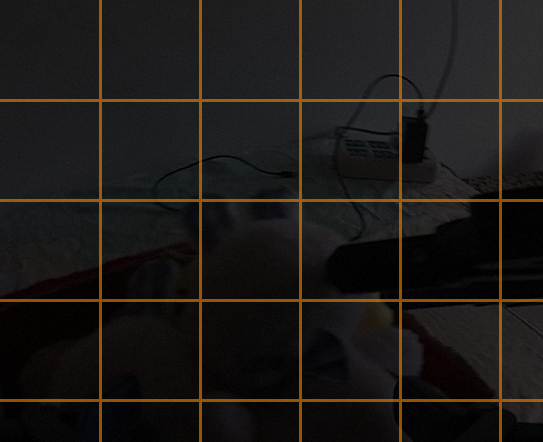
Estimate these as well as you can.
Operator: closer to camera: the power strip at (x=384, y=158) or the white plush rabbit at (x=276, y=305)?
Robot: Should be the white plush rabbit.
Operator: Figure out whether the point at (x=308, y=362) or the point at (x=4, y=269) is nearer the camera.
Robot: The point at (x=308, y=362) is nearer the lens.
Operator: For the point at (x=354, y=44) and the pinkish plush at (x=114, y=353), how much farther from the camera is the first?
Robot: Depth difference is 60.5 cm.
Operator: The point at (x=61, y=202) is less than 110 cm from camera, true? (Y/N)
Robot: Y
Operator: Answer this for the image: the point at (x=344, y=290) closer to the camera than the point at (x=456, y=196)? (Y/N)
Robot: Y
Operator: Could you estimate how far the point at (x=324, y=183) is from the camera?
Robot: Around 66.9 cm.
